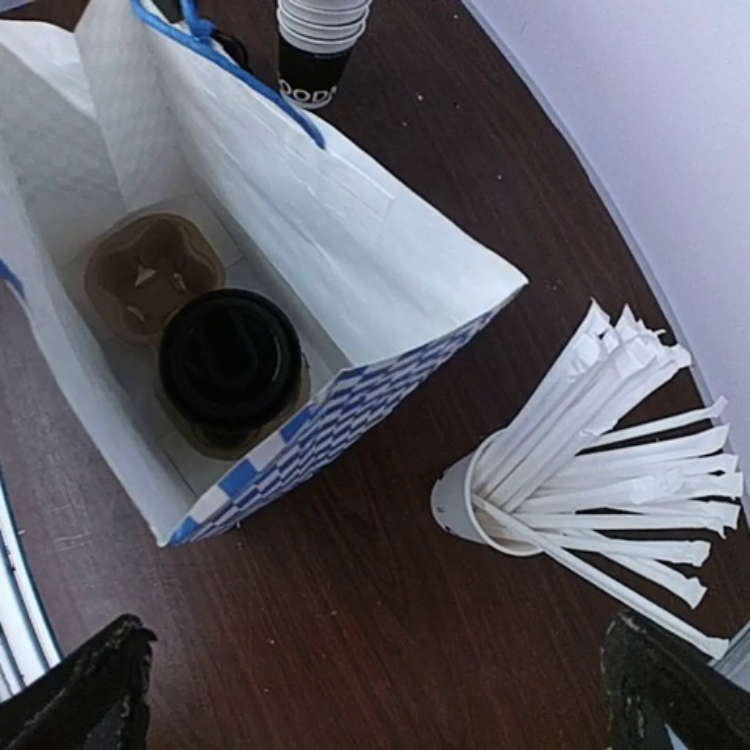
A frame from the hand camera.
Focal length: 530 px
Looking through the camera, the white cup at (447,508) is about 0.386 m away.
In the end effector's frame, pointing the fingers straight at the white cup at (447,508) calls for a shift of 0.055 m to the right and 0.162 m down.
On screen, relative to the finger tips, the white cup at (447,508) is higher.
